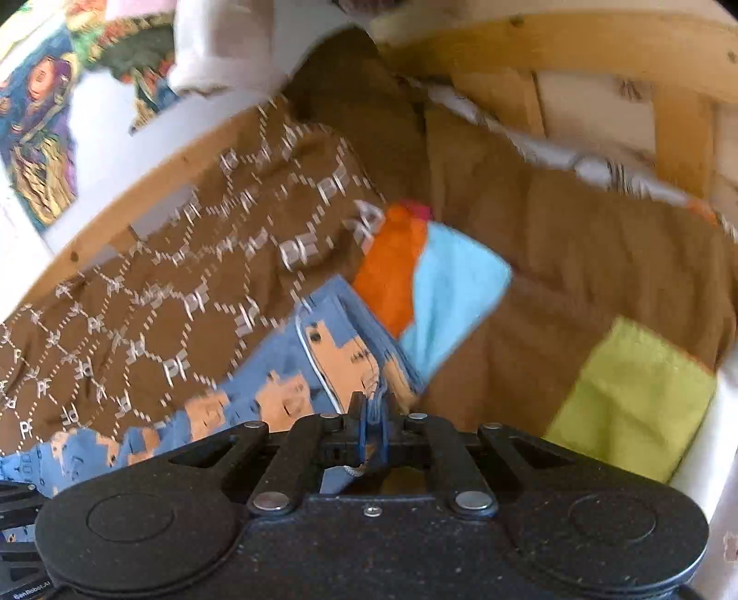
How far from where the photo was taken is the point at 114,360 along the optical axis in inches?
13.20

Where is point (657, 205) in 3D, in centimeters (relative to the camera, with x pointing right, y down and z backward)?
(12.0, -4.8, -10.2)

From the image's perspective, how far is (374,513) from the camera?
0.054 metres

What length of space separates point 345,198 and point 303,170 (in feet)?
0.238

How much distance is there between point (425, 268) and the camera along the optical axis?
0.628 feet

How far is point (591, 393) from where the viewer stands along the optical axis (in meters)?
0.102

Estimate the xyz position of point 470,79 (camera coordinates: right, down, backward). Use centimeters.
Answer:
(11.0, -27.0, -30.9)

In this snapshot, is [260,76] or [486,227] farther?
[260,76]

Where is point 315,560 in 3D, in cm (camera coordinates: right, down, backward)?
(-0.9, 3.6, -4.1)

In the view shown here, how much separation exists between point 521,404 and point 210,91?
34.1 centimetres

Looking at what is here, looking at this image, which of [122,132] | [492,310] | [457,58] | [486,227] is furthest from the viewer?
[122,132]

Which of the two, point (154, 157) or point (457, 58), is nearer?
point (457, 58)

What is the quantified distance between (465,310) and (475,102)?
30.0 cm

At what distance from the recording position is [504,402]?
13.5 centimetres

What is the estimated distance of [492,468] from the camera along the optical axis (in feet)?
0.243

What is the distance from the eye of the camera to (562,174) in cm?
16.8

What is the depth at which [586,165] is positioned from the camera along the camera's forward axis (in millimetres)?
209

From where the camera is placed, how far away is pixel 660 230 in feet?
0.313

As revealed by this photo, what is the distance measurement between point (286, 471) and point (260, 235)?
276 mm

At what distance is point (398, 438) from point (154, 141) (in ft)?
2.134

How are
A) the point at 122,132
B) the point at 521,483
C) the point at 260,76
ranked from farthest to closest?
the point at 122,132 → the point at 260,76 → the point at 521,483

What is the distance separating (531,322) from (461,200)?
10.5cm

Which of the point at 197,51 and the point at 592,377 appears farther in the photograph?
the point at 197,51
